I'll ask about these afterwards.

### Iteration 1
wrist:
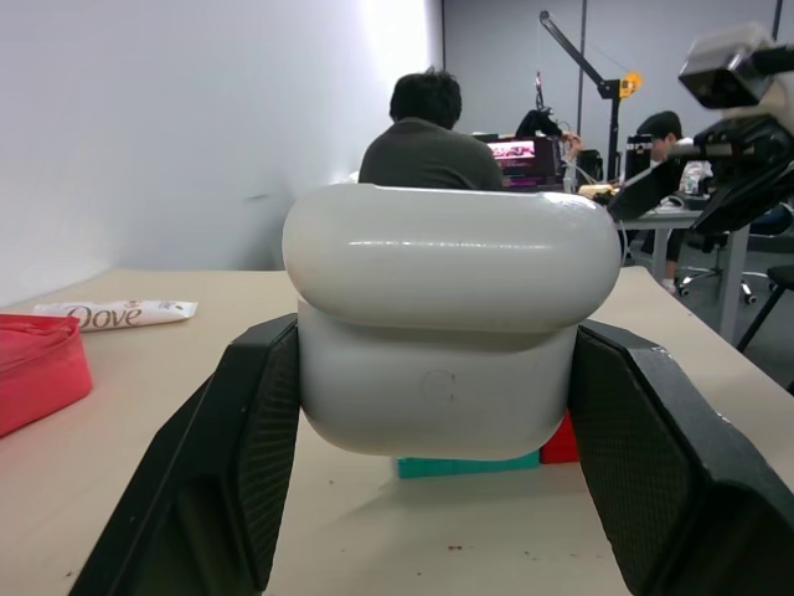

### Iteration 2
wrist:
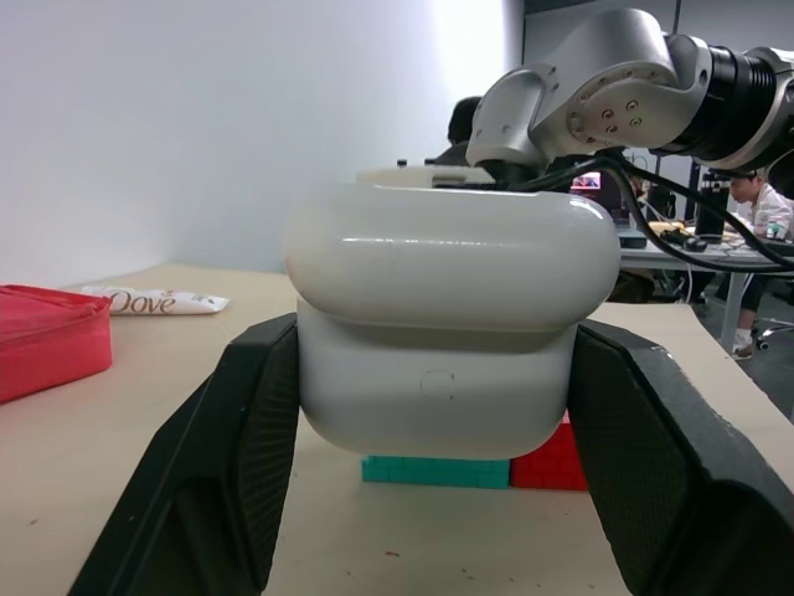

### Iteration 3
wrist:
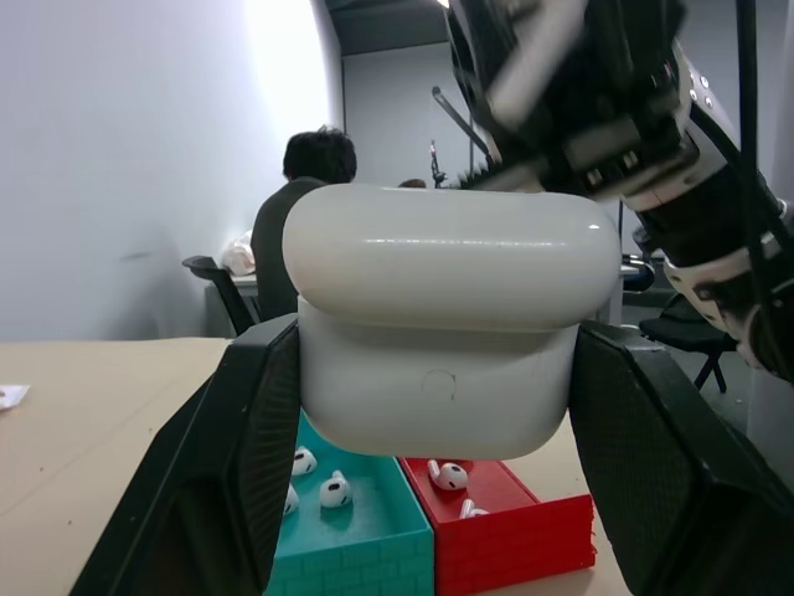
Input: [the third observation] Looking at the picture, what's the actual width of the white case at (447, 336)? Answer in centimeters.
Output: 5.0
